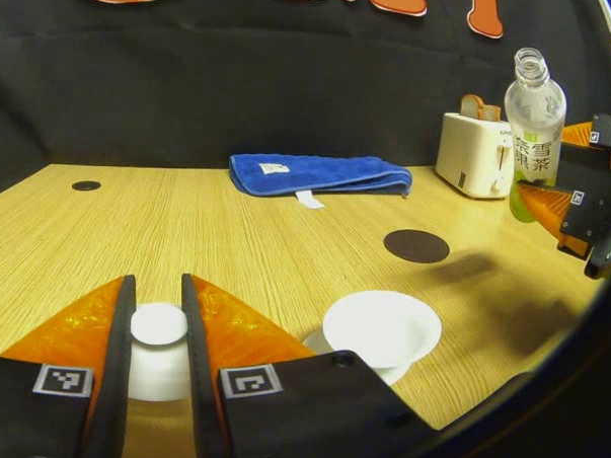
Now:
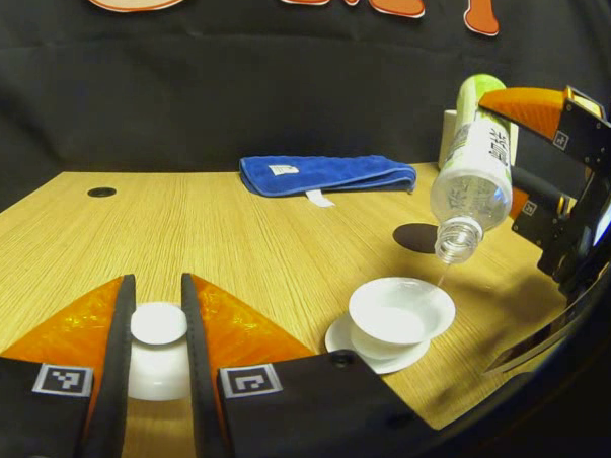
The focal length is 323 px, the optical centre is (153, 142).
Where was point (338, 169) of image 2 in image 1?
[331, 170]
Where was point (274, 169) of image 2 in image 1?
[264, 168]
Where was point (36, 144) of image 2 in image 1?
[24, 135]
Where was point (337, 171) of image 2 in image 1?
[330, 172]
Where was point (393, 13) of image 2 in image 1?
[394, 11]
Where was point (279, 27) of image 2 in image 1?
[273, 22]
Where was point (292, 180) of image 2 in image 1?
[282, 180]
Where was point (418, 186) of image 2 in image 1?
[414, 191]
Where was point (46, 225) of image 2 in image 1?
[24, 218]
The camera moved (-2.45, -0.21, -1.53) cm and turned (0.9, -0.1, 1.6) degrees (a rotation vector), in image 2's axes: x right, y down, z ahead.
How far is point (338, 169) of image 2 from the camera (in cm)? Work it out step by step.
In image 1: (331, 170)
Lens distortion: too large to triangulate
Depth ≈ 59.2 cm
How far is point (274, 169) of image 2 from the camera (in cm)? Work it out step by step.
In image 1: (264, 168)
Lens distortion: small
With the camera's turn undone = (264, 168) rotated by (-0.9, 0.1, -1.6) degrees = (266, 170)
Parallax in x = 266 − 274 = -8 px, too small to triangulate
Depth ≈ 63.5 cm
